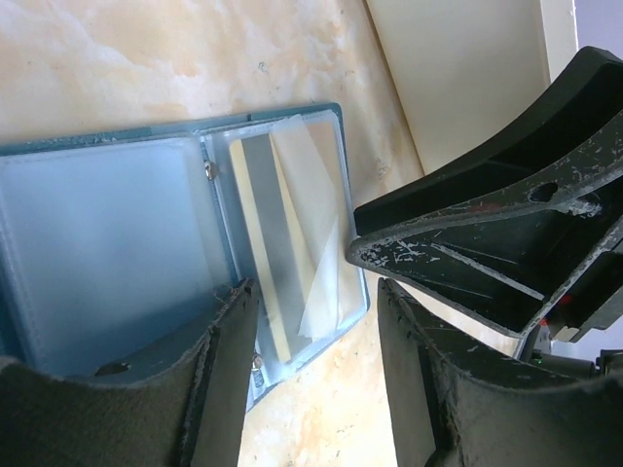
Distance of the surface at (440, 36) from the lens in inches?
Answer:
8.2 in
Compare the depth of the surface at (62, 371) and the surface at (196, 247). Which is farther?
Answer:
the surface at (196, 247)
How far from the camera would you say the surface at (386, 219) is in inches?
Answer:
7.8 in
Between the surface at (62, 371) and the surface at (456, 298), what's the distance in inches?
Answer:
5.7 in
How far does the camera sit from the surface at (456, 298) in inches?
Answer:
7.0 in
